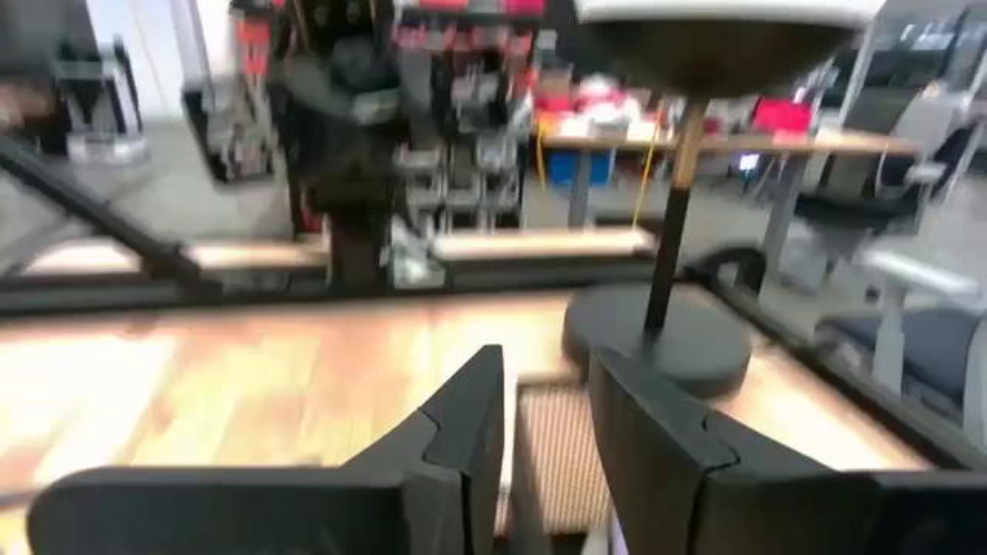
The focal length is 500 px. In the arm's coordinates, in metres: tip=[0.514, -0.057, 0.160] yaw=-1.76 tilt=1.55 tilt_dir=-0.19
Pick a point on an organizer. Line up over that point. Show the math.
Organizer: pixel (557, 440)
Spot straight below the gripper: below the image
Gap right in the image ≈ 0.020 m
Gap up in the image ≈ 0.084 m
Image right, in the arm's axes = (cos(yaw), sin(yaw)) = (cos(-1.76), sin(-1.76)) = (-0.188, -0.982)
Image up, in the arm's axes = (-sin(yaw), cos(yaw)) = (0.982, -0.188)
Move = gap right × image right + gap up × image up = 0.020 × (-0.188, -0.982) + 0.084 × (0.982, -0.188) = (0.079, -0.035) m
New position = tip + move = (0.514, -0.057) + (0.079, -0.035) = (0.593, -0.092) m
Distance to move = √(0.079² + (-0.035)²) = 0.086 m
Already lined up (within 0.02 m)? 0.086 ≥ 0.02, so no
